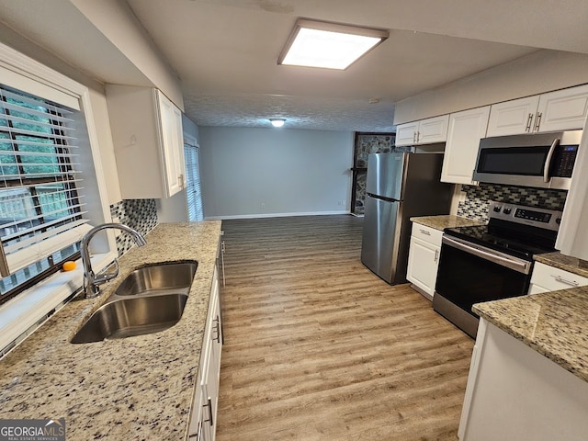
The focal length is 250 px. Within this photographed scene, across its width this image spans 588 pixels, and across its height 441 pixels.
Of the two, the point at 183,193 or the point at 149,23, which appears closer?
the point at 149,23

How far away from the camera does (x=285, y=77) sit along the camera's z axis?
92.3 inches

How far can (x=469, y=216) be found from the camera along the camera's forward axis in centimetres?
277

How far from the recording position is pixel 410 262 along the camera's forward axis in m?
2.93

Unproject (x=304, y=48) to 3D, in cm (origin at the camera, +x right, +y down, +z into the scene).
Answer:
(7, -114, 166)

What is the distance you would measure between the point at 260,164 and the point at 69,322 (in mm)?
5676

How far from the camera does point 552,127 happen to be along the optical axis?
5.88 ft

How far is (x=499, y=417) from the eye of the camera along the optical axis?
1.08 meters

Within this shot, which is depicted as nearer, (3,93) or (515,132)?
(3,93)

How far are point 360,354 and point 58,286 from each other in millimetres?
1988

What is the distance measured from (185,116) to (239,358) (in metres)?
3.96

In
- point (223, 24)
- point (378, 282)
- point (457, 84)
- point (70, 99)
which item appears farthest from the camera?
point (378, 282)

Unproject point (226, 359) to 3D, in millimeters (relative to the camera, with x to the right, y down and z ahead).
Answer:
(-524, 1081, 1944)

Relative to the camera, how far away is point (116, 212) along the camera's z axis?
67.8 inches

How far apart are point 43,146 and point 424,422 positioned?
2515mm

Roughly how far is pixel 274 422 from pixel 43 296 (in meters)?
1.35

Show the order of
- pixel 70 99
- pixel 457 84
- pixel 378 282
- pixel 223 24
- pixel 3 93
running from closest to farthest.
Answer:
1. pixel 3 93
2. pixel 70 99
3. pixel 223 24
4. pixel 457 84
5. pixel 378 282

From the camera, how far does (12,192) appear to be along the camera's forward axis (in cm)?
99

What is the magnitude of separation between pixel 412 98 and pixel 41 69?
3255 mm

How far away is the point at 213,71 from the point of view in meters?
2.18

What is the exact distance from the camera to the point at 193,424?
752mm

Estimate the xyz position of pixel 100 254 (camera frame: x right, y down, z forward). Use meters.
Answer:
(-1.16, 0.20, 1.50)

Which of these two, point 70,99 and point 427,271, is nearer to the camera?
point 70,99
